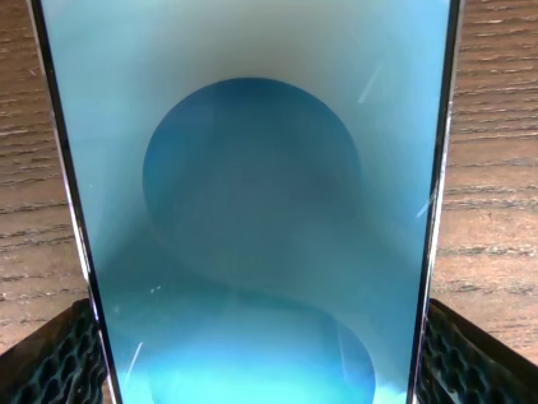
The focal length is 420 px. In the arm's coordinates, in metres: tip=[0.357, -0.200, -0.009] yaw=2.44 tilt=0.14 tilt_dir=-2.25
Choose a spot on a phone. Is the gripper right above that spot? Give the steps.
Phone: at (246, 61)
Going straight down, the gripper lands at: (259, 321)
Gap right in the picture: about -0.003 m
Gap up in the picture: about 0.058 m
Picture right, in the arm's axes = (cos(yaw), sin(yaw)) = (cos(2.44), sin(2.44)) = (-0.764, 0.645)
Picture up, in the arm's axes = (-sin(yaw), cos(yaw)) = (-0.645, -0.764)
Move = gap right * picture right + gap up * picture up = -0.003 * (-0.764, 0.645) + 0.058 * (-0.645, -0.764) = (-0.035, -0.046) m
New position = tip + move = (0.357, -0.200) + (-0.035, -0.046) = (0.322, -0.246) m
Length of the move = sqrt((-0.035)^2 + (-0.046)^2) = 0.058 m
Lined up (within 0.02 m)? 0.058 >= 0.02, so no
